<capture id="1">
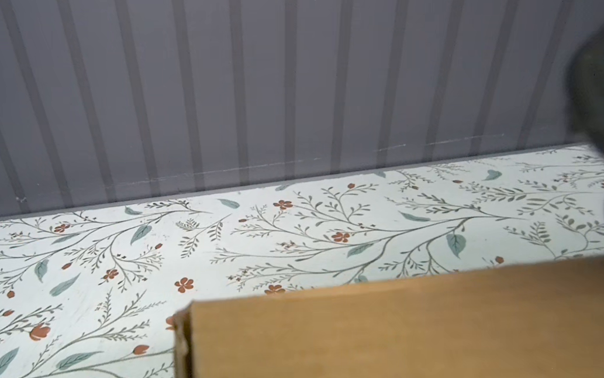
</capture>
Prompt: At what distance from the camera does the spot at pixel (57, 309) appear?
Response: approximately 27.4 cm

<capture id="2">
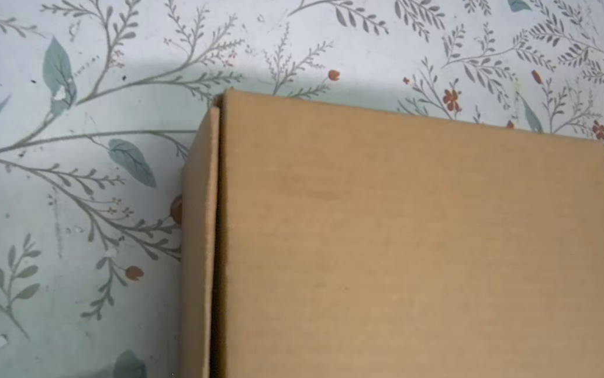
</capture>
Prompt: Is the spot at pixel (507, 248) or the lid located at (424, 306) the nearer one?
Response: the lid located at (424, 306)

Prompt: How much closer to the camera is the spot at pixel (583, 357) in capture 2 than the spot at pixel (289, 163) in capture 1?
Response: 35.8 cm

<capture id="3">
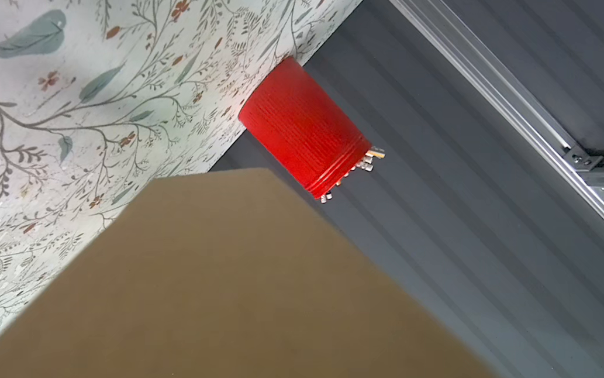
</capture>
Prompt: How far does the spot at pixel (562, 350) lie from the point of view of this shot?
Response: approximately 81.0 cm

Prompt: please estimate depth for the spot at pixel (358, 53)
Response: approximately 78.4 cm

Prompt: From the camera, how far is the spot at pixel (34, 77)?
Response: approximately 14.9 cm

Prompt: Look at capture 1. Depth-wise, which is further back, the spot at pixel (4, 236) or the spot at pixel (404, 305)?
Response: the spot at pixel (4, 236)

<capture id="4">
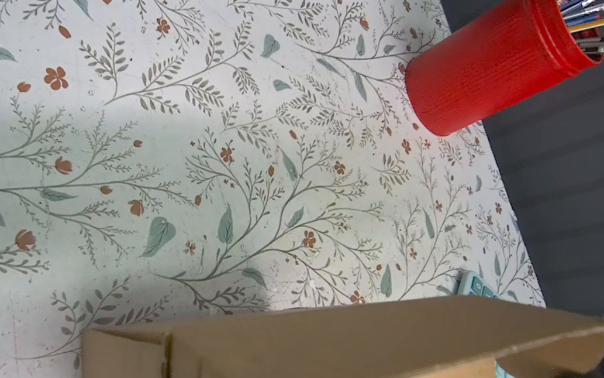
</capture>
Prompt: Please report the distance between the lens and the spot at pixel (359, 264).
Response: approximately 41.1 cm

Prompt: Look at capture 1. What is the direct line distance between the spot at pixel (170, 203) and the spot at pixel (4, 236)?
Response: approximately 18.2 cm

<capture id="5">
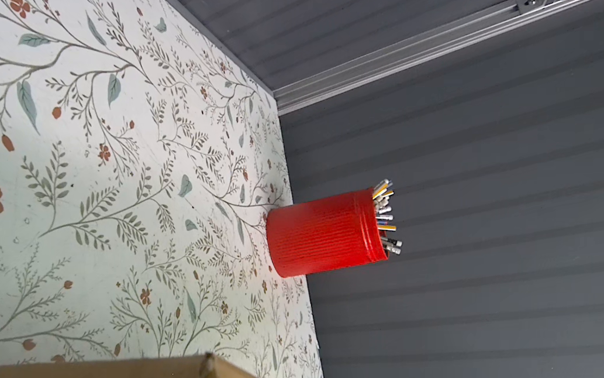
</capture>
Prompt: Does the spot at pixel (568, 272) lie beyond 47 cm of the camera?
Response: yep

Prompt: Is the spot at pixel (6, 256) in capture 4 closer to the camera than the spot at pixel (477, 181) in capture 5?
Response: yep

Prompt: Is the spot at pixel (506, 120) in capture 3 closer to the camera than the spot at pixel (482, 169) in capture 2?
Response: nope

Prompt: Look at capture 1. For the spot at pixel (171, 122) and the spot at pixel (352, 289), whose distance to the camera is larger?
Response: the spot at pixel (171, 122)

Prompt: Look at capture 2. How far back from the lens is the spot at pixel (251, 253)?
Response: approximately 10.6 cm

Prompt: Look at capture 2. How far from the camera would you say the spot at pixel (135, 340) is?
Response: approximately 12.7 cm

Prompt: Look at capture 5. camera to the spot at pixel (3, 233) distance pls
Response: approximately 18.9 cm

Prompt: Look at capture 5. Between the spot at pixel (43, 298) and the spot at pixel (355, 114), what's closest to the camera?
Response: the spot at pixel (43, 298)

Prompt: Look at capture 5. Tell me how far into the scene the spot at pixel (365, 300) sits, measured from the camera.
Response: approximately 79.6 cm

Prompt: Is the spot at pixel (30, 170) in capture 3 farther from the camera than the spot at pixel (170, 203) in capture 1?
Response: nope

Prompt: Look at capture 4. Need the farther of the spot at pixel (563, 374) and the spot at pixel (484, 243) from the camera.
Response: the spot at pixel (484, 243)

